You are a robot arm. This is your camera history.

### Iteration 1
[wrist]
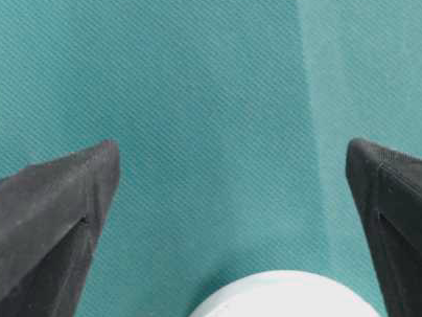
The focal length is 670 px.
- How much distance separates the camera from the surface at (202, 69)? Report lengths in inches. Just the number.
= 8.1
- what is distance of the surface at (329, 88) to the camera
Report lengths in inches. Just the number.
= 8.1

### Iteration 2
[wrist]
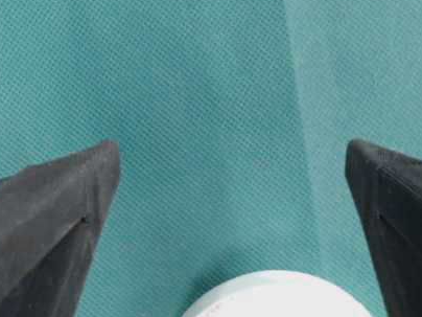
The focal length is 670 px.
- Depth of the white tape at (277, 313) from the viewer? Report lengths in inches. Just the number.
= 7.6
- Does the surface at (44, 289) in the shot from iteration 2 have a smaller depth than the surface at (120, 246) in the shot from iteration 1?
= Yes
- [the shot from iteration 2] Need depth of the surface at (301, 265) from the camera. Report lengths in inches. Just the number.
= 8.2
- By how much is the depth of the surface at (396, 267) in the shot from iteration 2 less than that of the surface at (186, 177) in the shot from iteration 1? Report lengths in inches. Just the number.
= 2.8
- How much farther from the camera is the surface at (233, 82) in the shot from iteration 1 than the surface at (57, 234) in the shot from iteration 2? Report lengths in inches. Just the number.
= 3.2
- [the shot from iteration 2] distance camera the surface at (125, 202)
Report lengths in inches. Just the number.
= 8.2
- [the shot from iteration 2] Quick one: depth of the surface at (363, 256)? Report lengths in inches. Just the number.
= 8.2
